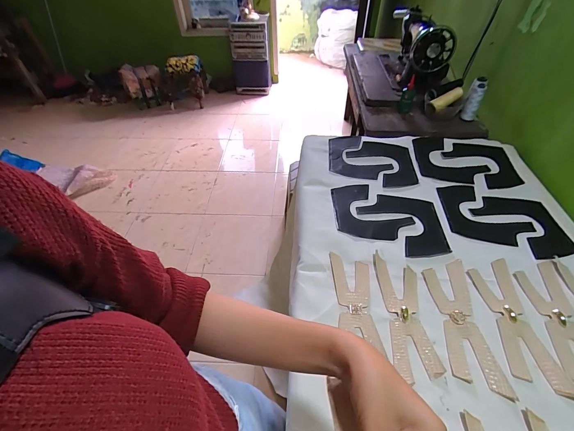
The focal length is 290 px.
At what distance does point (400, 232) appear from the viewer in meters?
0.64

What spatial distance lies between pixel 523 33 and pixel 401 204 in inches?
23.99

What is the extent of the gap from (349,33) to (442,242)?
248.1 centimetres

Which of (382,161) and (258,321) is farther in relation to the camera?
(382,161)

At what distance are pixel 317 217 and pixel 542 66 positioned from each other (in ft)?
2.34

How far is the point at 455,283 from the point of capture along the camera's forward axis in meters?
0.55

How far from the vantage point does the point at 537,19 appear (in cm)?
75.6

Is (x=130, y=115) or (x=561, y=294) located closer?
(x=561, y=294)

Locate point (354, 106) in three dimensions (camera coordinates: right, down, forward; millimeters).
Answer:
(271, -437, 1155)

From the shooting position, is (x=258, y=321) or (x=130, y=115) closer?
(x=258, y=321)

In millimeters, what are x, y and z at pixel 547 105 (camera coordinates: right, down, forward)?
(658, -276, 728)

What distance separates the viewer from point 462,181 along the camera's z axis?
734mm

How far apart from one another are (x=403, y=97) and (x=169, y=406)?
1.02m

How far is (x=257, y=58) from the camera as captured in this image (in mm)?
2378

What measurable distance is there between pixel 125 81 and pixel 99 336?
8.896 feet

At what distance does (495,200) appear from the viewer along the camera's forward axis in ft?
2.28

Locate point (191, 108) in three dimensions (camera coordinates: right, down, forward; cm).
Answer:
(-81.3, -90.7, 246.1)

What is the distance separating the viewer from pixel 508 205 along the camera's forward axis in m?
0.68

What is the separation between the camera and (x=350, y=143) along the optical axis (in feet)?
2.74

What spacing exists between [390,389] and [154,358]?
183 millimetres

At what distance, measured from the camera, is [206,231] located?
156.5 cm

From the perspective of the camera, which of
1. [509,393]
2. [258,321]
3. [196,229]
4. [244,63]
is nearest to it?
[258,321]

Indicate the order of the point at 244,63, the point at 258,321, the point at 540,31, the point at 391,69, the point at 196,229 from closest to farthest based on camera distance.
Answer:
the point at 258,321
the point at 540,31
the point at 391,69
the point at 196,229
the point at 244,63
